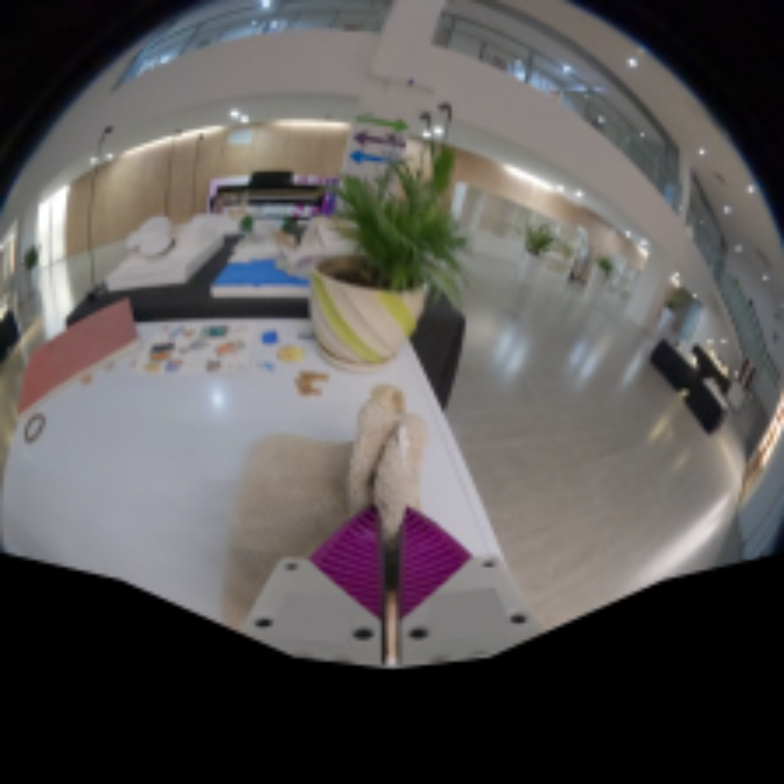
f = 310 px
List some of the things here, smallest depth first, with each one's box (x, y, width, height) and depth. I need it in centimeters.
beige woven placemat: [224, 434, 130, 196], 27.9 cm
green potted plant: [312, 144, 157, 227], 35.4 cm
striped plant pot: [312, 259, 112, 112], 40.3 cm
sticker sheet: [136, 322, 123, 52], 43.4 cm
brown puzzle piece: [294, 371, 35, 25], 43.6 cm
blue folder: [214, 259, 94, 28], 72.2 cm
green potted plant: [238, 214, 18, 24], 100.6 cm
directional sign: [354, 130, 52, 17], 242.7 cm
green potted plant: [525, 224, 31, 35], 411.7 cm

